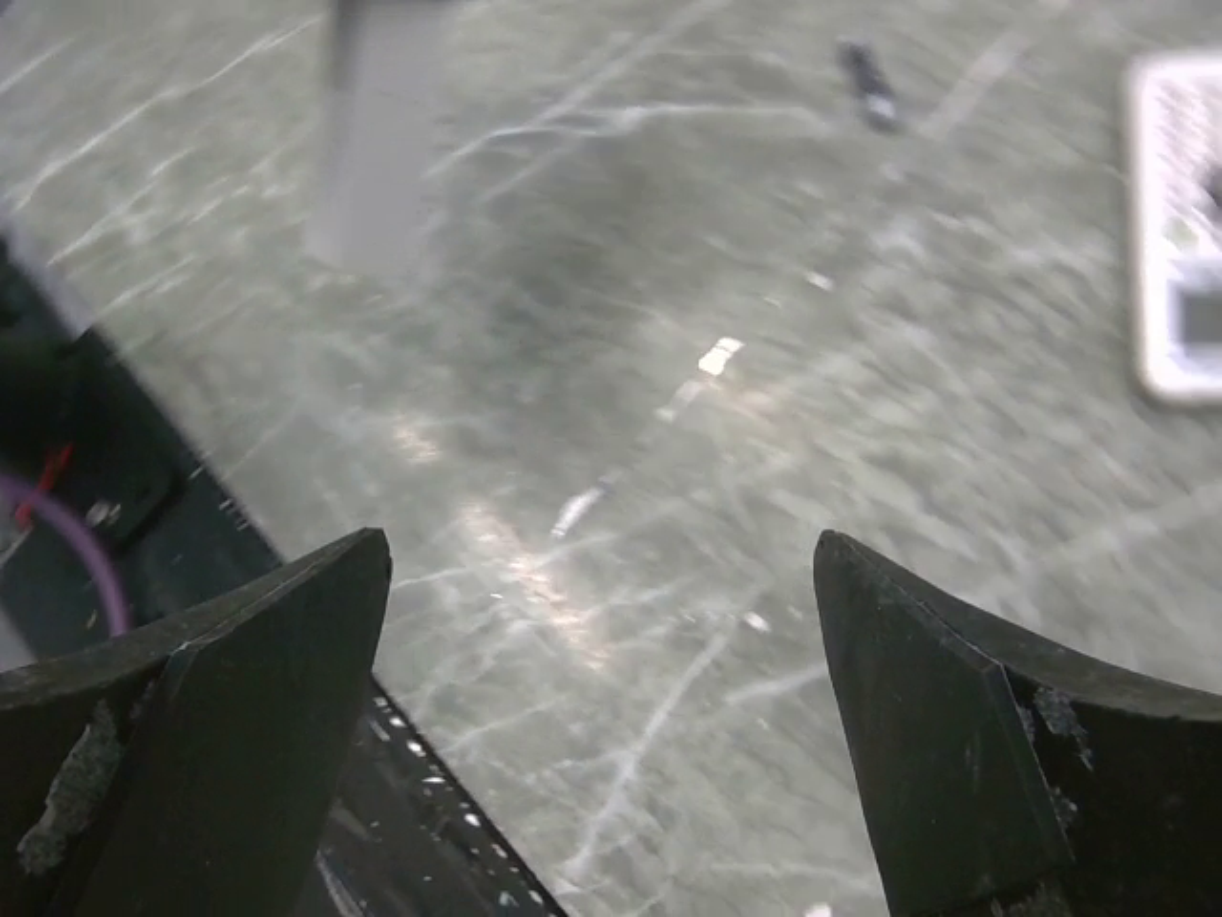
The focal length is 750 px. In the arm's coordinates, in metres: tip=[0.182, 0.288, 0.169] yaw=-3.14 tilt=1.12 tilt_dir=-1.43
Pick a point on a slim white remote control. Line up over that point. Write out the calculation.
Slim white remote control: pixel (1173, 90)
Where the gripper would land: (725, 586)
Gap right in the picture: about 0.173 m
Gap up in the picture: about 0.178 m
Picture right, in the arm's axes = (cos(yaw), sin(yaw)) = (cos(-3.14), sin(-3.14)) = (-1.000, -0.002)
Picture up, in the arm's axes = (-sin(yaw), cos(yaw)) = (0.002, -1.000)
Move = gap right * picture right + gap up * picture up = 0.173 * (-1.000, -0.002) + 0.178 * (0.002, -1.000) = (-0.173, -0.178) m
New position = tip + move = (0.182, 0.288) + (-0.173, -0.178) = (0.009, 0.110) m
Length of the move = sqrt((-0.173)^2 + (-0.178)^2) = 0.248 m
Lined up before moving (within 0.02 m)? 0.248 >= 0.02, so no
